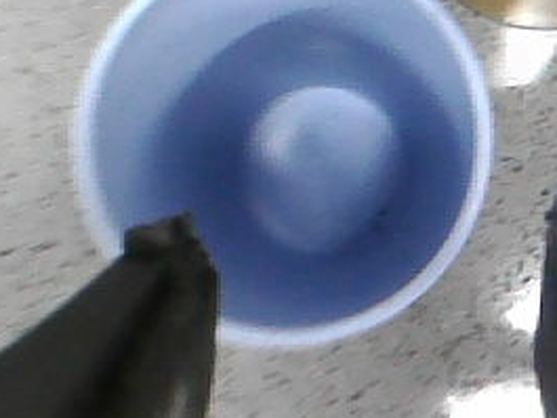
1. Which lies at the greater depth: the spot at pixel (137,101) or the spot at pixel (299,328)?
spot at pixel (137,101)
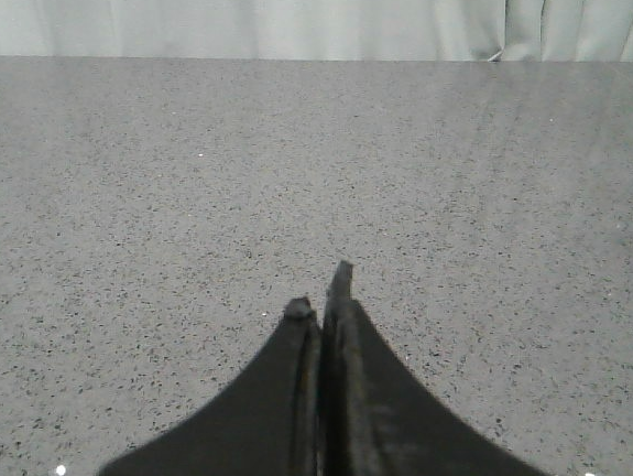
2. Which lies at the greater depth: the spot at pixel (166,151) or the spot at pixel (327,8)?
spot at pixel (327,8)
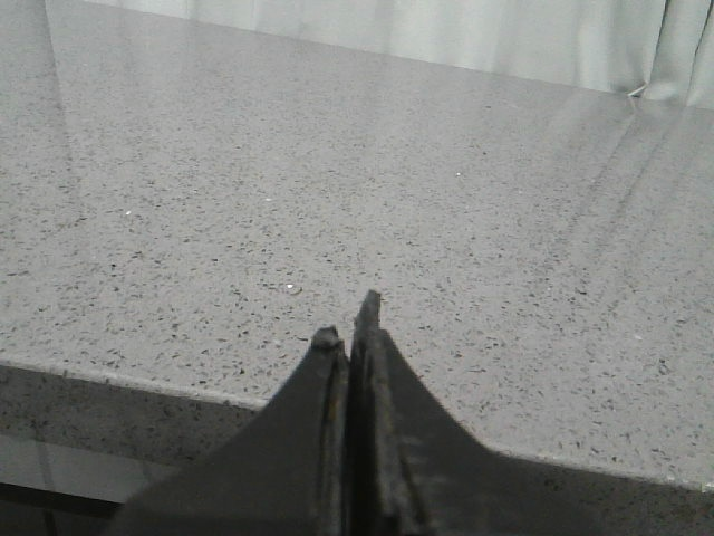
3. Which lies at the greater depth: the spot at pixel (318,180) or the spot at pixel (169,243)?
spot at pixel (318,180)
